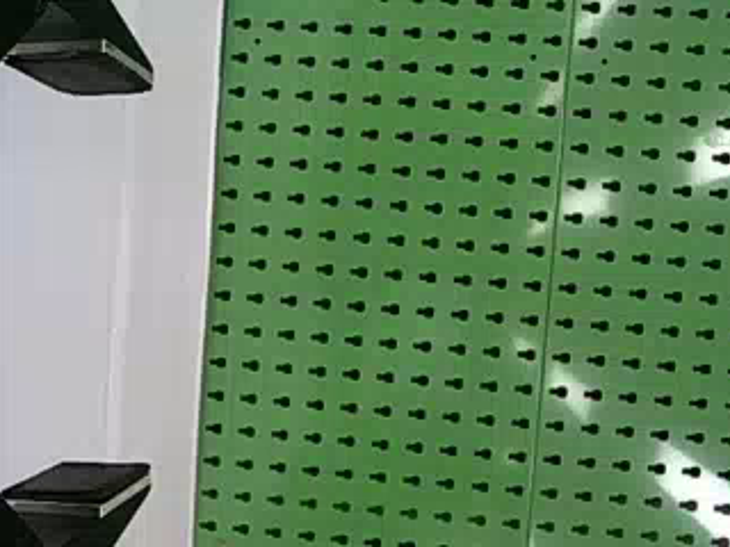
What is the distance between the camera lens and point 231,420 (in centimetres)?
61.9

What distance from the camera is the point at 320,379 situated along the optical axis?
23.86 inches

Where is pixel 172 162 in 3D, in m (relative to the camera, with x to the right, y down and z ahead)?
(-0.201, -0.116, 0.528)

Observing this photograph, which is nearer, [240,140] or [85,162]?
[85,162]

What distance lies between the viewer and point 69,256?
40.6cm

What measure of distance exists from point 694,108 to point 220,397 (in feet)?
2.19

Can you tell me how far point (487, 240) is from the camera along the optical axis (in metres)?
0.58

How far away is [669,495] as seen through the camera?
0.55 meters

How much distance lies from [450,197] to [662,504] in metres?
0.44

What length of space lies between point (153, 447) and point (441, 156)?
0.46m

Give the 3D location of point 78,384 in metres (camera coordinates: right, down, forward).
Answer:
(-0.241, 0.093, 0.425)

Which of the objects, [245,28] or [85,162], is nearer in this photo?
[85,162]

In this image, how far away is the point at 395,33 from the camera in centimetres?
58.1

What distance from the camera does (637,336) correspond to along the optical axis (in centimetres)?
56.5

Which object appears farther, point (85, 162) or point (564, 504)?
point (564, 504)

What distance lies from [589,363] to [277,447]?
1.288ft

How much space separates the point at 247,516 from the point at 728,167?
0.71 m

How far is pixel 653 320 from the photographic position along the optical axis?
0.56 metres

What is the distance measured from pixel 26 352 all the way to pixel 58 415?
6.6 cm

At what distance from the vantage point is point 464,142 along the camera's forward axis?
0.58 m

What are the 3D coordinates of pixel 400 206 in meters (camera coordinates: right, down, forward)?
(0.044, -0.082, 0.600)
